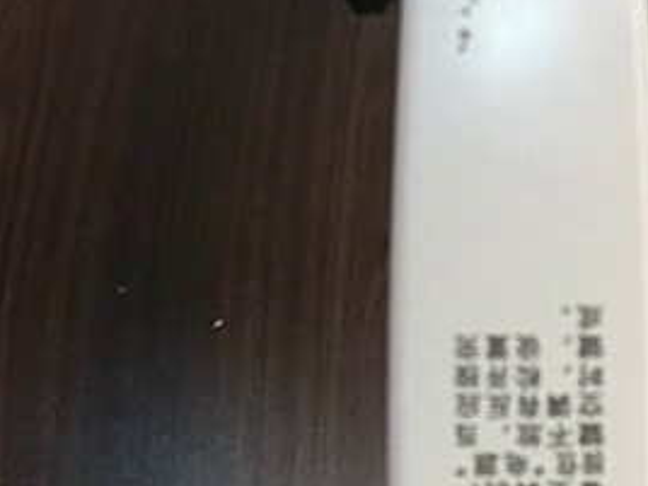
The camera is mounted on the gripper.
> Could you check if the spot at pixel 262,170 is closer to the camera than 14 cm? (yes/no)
no
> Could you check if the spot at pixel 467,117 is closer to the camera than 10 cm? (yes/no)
yes
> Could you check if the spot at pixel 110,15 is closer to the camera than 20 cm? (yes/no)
no
